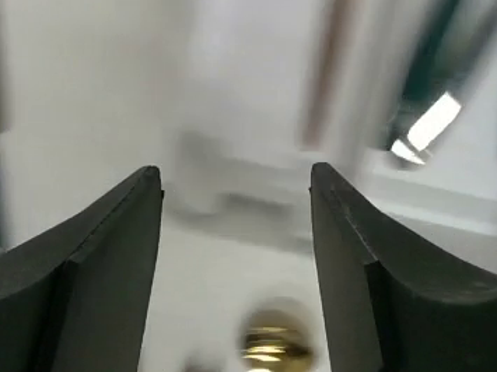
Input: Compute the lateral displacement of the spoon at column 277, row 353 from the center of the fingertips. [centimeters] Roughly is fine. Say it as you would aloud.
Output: Right by two centimetres.
